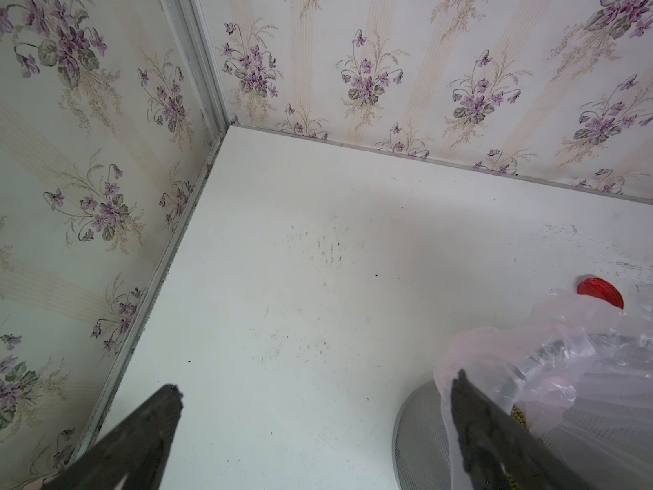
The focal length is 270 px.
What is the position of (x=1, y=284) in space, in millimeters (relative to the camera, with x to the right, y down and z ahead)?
(-337, 38, 271)

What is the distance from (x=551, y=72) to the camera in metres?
0.46

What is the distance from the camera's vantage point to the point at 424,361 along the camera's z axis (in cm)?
44.3

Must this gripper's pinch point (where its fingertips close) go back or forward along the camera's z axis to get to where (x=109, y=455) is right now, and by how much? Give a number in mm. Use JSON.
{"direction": "back", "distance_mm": 32}

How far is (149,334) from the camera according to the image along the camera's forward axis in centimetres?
42.9

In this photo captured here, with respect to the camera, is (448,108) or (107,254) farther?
(448,108)

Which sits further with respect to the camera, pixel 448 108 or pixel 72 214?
pixel 448 108

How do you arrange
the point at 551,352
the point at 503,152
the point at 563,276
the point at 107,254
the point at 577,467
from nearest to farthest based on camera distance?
1. the point at 551,352
2. the point at 577,467
3. the point at 107,254
4. the point at 563,276
5. the point at 503,152

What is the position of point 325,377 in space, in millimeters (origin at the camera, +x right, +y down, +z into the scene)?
(-3, 190, 423)

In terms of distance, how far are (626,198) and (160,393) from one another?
91.5 cm

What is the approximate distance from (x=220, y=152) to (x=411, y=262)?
1.467 ft

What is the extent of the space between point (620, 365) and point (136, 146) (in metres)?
0.59

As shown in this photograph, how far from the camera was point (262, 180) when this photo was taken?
1.852 feet

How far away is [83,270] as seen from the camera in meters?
0.36

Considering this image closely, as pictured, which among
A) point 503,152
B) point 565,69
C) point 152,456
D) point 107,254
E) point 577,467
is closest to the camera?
point 152,456

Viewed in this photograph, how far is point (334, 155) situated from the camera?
0.60m

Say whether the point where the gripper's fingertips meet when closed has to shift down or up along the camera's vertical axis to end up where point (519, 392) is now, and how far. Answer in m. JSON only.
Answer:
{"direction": "down", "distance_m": 0.041}

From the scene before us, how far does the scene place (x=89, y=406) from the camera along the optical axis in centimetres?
41.2

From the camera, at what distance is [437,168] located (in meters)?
0.61

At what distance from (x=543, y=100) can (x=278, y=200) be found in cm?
50.9

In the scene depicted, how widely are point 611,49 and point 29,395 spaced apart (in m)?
0.92

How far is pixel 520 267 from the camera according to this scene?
0.53 m

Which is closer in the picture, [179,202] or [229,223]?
[229,223]

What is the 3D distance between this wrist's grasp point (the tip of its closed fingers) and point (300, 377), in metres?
0.36

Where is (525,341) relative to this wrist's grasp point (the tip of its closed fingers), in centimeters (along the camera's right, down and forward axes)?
(14.7, 1.6, 11.0)

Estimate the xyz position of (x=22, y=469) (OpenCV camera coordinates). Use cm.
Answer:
(-37.5, 25.9, 32.6)

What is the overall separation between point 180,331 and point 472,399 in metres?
0.46
